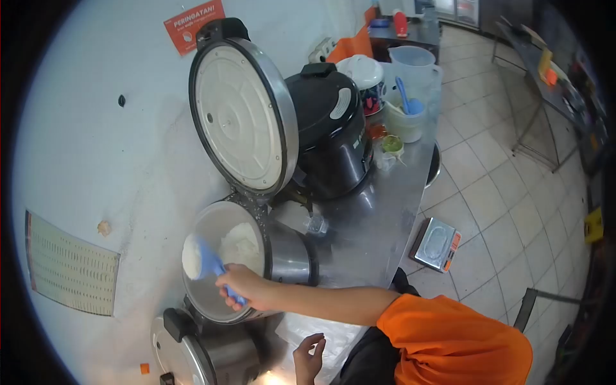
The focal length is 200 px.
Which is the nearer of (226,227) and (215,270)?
(215,270)

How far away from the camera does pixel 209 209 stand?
628mm

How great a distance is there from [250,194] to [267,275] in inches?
7.95

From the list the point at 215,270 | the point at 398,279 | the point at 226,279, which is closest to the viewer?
the point at 226,279

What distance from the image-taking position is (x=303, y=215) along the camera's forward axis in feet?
3.174

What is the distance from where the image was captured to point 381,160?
0.712m

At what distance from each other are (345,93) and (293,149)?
0.306 meters

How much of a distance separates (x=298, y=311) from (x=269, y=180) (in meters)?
0.263

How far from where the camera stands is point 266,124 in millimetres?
314

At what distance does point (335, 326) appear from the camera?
58.5 centimetres

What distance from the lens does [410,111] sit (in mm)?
663

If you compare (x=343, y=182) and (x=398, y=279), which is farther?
(x=398, y=279)

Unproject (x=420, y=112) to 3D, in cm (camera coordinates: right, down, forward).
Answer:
(42.8, -32.5, 66.9)

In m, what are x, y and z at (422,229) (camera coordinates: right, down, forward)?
(0.760, 0.257, 1.230)

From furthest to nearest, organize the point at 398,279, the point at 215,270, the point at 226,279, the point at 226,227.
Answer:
the point at 398,279 > the point at 226,227 > the point at 215,270 > the point at 226,279

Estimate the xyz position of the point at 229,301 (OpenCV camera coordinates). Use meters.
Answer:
(-0.146, 0.185, 0.278)

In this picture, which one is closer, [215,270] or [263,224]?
[215,270]

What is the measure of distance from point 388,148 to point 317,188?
13.24 inches

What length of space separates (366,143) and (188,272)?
64.7 cm

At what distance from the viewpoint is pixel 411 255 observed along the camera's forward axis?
1.200 metres

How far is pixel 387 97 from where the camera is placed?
76.5 cm

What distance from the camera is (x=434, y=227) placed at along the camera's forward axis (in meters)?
1.200

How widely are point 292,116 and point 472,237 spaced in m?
1.522
